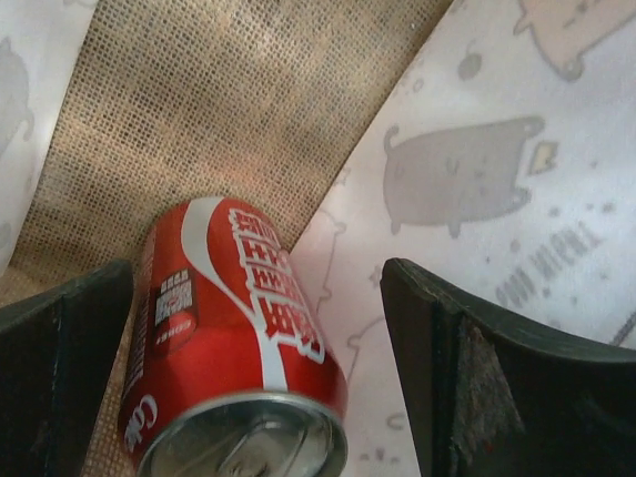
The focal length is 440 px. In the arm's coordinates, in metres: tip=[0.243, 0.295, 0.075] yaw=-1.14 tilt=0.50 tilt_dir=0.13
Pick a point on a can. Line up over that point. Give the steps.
Can: pixel (234, 391)
Where the gripper would land: (257, 266)
Offset right in the image ~ -0.013 m
Offset up in the image ~ -0.004 m
Image right, in the arm's axes = (cos(yaw), sin(yaw)) = (cos(-1.14), sin(-1.14)) = (0.418, -0.909)
Image up, in the arm's axes = (-sin(yaw), cos(yaw)) = (0.909, 0.418)
Move = offset right * image right + offset up * image up = -0.013 * (0.418, -0.909) + (-0.004) * (0.909, 0.418) = (-0.009, 0.010) m
Target = tip + move = (0.243, 0.295) + (-0.009, 0.010) = (0.234, 0.305) m
Length of the move = sqrt((-0.009)**2 + 0.010**2) = 0.013 m
Lined up before the move (within 0.02 m)? 0.013 < 0.02, so yes
